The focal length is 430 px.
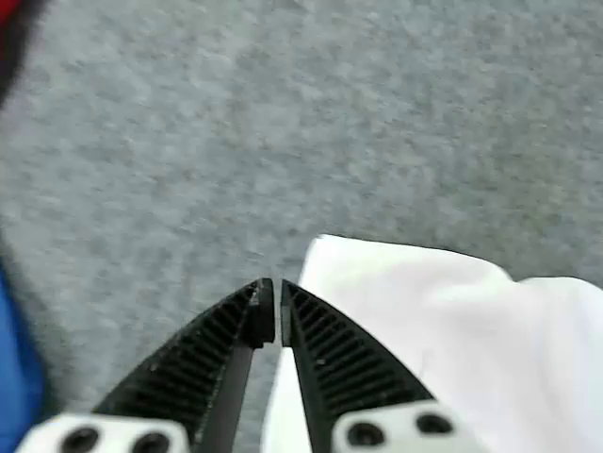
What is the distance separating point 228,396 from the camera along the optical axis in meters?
0.095

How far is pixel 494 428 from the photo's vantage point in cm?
18.3

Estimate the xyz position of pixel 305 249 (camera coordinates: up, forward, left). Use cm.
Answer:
(-1.2, 18.8, -0.7)

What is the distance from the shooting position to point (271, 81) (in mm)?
195

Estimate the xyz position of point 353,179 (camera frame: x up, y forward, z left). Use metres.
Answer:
(0.019, 0.193, -0.028)

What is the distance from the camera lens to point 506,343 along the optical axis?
186 millimetres

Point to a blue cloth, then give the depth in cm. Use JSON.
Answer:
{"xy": [15, 377], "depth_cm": 16.9}

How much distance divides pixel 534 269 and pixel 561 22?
0.394 feet

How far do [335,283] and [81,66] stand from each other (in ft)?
0.488

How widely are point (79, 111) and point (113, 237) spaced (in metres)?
0.058

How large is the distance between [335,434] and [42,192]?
17.3 centimetres

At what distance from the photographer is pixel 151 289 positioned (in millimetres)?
186

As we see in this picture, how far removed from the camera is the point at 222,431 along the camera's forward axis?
0.294 ft

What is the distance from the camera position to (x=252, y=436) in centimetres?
18.2

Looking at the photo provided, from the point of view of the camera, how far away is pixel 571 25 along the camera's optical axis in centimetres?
20.7
